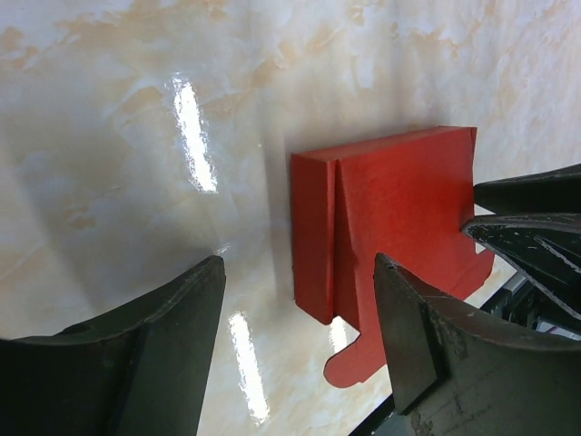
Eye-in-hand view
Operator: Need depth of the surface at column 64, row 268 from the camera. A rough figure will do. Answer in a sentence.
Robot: Along the camera's viewing axis, the surface at column 64, row 268 is 115 mm out.
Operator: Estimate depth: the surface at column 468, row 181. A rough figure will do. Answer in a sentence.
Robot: Along the camera's viewing axis, the surface at column 468, row 181 is 216 mm out.
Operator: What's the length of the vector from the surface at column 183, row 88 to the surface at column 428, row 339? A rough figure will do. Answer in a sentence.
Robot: Between the surface at column 183, row 88 and the surface at column 428, row 339, the distance is 112 mm.
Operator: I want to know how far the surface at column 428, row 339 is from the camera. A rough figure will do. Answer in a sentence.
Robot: The surface at column 428, row 339 is at a depth of 85 mm.
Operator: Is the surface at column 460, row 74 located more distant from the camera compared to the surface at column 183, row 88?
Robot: yes
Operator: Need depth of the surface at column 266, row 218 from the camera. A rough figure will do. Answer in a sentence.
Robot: The surface at column 266, row 218 has a depth from the camera of 163 mm.
